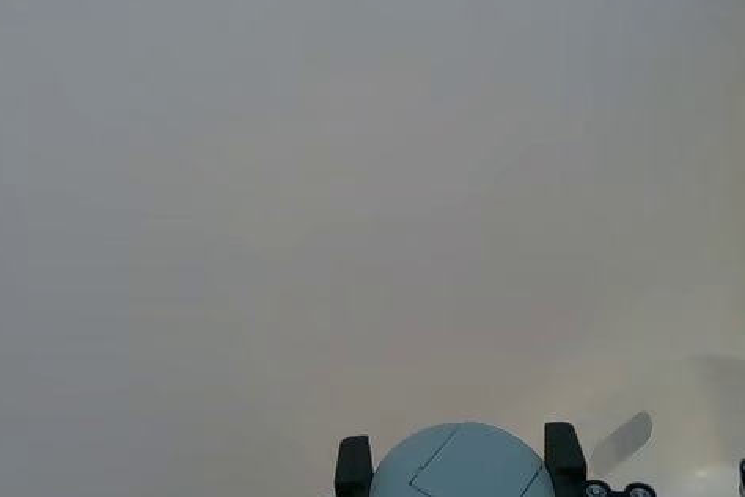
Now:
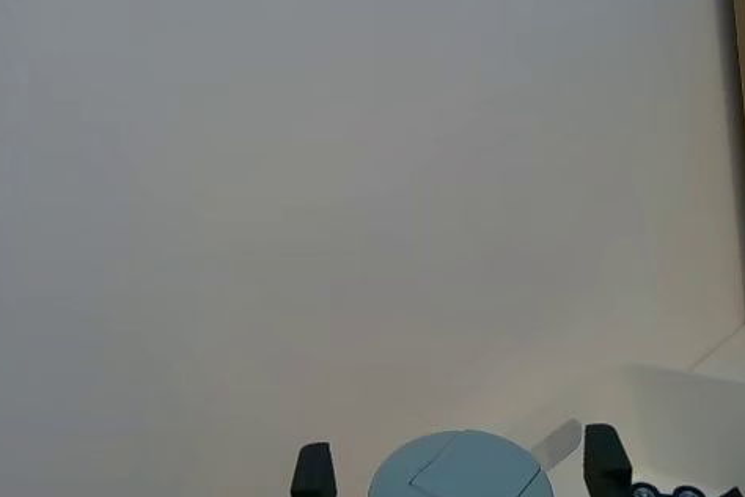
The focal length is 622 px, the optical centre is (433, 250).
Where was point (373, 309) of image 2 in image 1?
[441, 301]
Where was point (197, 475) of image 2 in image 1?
[277, 466]
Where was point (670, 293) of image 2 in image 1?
[737, 281]
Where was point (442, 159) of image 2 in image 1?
[506, 150]
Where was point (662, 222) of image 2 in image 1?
[728, 209]
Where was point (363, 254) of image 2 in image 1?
[431, 246]
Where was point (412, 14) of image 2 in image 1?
[474, 5]
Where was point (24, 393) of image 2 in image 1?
[117, 386]
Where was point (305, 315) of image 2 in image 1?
[376, 308]
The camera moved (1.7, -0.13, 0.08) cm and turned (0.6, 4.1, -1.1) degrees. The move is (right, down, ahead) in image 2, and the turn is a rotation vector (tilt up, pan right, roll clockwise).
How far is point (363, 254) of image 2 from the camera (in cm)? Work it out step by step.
Match in image 1: (431, 246)
Lens distortion: small
Without the rotation = (431, 246) rotated by (-0.6, -4.1, 1.1) degrees = (386, 252)
Shift in x = 386 − 363 = 23 px
Pixels from centre = 386 − 433 = -47 px
Depth = (focal length × move right − pixels from centre × move ahead) ÷ shift = (622 × 1.7 − (-47) × 0.08) ÷ 23 = (1057.4 − (-3.76)) ÷ 23 = 1061.16 ÷ 23 = 46.1 cm
